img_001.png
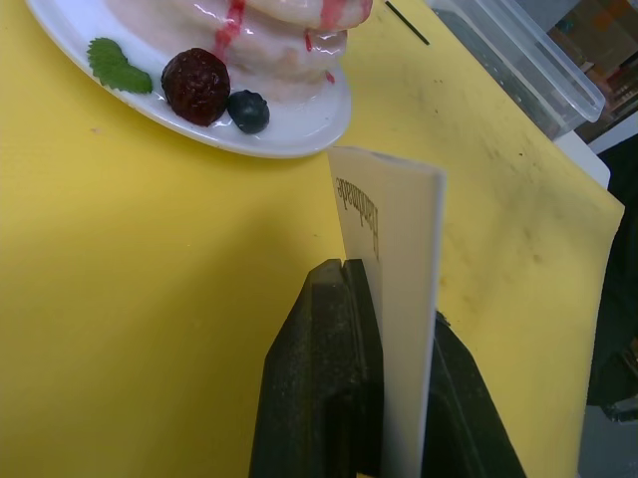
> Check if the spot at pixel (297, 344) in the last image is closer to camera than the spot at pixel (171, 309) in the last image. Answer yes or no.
yes
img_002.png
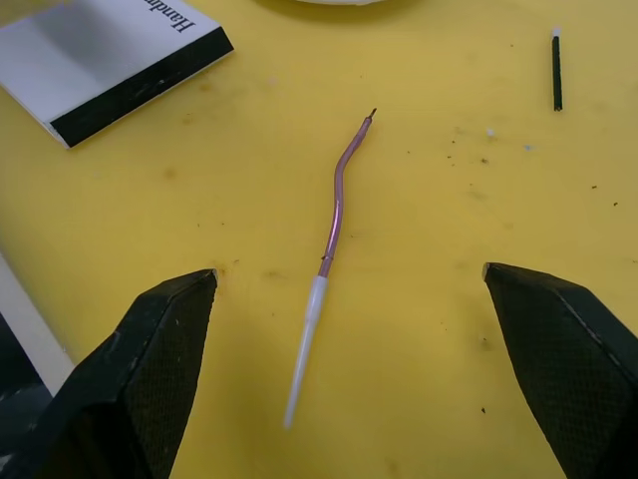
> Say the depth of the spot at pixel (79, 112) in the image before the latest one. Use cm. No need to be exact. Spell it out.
eleven centimetres
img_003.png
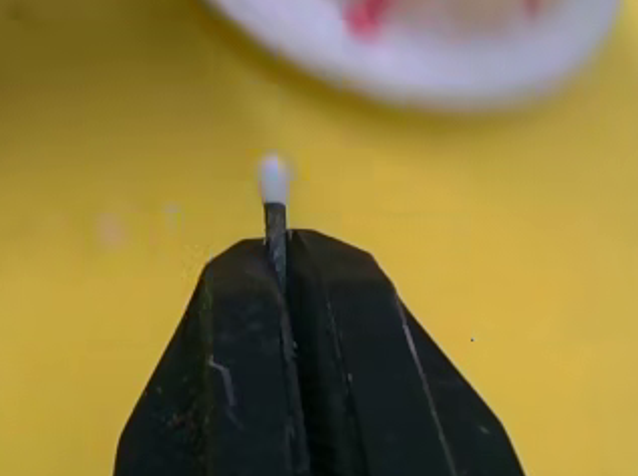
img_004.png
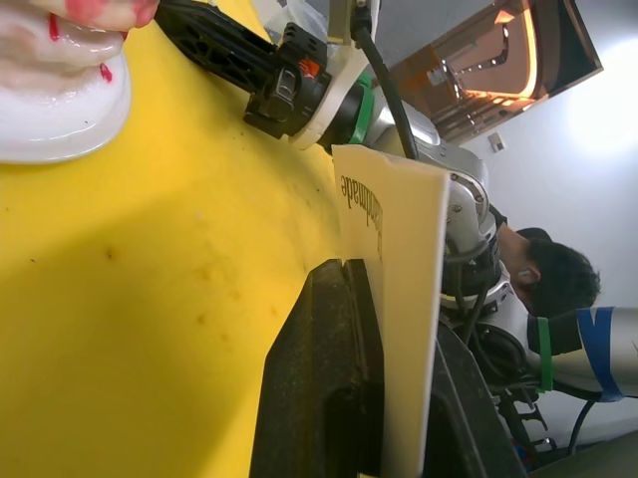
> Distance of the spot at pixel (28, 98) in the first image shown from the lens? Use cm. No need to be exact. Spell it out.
ten centimetres
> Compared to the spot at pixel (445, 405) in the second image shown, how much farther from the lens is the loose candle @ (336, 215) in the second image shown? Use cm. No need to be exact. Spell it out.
three centimetres
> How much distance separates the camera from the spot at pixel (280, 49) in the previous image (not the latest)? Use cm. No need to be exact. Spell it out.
sixteen centimetres
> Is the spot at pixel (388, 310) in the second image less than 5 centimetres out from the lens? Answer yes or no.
no
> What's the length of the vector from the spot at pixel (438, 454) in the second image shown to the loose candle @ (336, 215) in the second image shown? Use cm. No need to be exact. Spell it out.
eight centimetres
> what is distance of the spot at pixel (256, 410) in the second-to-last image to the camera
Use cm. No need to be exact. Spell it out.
seven centimetres
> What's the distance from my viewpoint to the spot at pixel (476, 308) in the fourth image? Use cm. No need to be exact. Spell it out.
twenty-nine centimetres
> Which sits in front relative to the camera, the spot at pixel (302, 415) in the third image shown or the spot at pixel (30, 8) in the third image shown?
the spot at pixel (302, 415) in the third image shown
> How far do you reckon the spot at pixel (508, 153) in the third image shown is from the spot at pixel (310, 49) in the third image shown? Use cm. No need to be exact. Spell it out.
five centimetres
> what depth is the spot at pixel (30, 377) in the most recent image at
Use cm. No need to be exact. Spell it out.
ten centimetres
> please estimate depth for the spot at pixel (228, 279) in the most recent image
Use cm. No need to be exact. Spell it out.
eighteen centimetres
